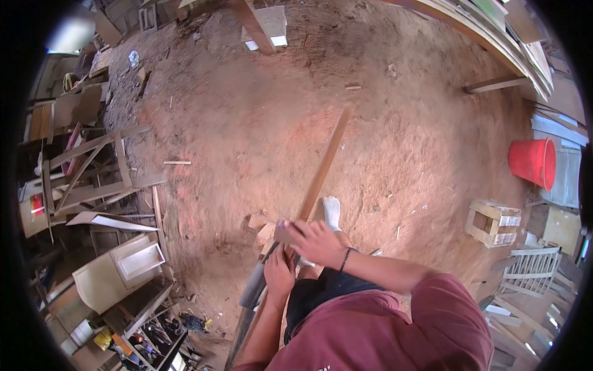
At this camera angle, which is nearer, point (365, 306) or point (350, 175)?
point (365, 306)

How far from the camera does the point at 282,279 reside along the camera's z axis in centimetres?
49.2

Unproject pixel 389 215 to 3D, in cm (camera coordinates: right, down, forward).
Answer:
(62.3, 17.5, 128.6)

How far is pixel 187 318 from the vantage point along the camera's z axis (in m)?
1.504

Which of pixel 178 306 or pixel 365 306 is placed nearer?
pixel 365 306

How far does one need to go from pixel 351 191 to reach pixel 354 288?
0.839 m

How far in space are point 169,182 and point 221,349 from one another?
2.164m

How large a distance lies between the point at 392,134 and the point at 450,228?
0.945 metres

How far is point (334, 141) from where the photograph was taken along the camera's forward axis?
469mm

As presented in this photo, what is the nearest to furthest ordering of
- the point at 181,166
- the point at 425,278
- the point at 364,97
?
the point at 425,278 < the point at 364,97 < the point at 181,166

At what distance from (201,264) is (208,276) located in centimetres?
13.8

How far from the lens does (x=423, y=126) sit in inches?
44.80

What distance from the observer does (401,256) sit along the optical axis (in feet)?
4.414

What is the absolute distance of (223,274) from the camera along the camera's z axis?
1455 mm

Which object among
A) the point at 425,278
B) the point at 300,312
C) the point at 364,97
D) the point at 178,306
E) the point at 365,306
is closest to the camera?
the point at 425,278

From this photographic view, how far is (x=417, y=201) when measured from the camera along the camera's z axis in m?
1.247

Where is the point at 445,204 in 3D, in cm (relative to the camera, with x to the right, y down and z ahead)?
(114.6, 10.8, 122.4)

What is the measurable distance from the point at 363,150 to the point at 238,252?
1216 mm

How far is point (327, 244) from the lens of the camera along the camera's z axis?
0.465 m

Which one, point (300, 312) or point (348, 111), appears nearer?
point (348, 111)

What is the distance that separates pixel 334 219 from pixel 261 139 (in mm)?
734

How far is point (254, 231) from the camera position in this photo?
1367 mm

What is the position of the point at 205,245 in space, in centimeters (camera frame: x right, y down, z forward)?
(-84.1, 45.9, 141.6)
